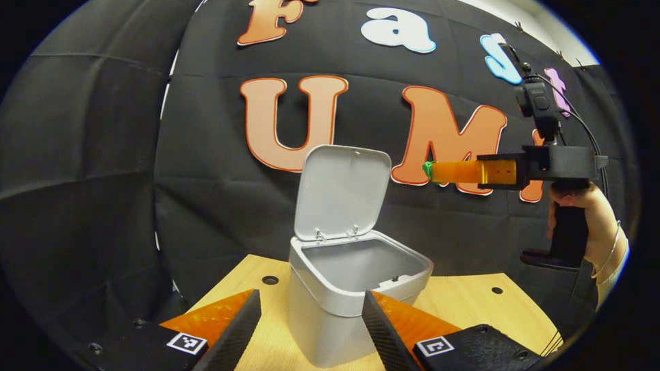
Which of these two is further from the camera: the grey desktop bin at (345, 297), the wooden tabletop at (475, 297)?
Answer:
My answer is the wooden tabletop.
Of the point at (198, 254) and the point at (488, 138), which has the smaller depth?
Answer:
I'd say the point at (488, 138).
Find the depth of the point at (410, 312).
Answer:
Maybe 0.104 meters.
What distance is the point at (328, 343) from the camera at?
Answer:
It's about 0.279 meters away.
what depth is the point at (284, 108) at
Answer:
It's roughly 0.611 meters from the lens.
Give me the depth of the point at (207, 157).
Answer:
0.643 meters, roughly.
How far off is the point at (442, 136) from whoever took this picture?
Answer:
Depth: 0.571 meters.
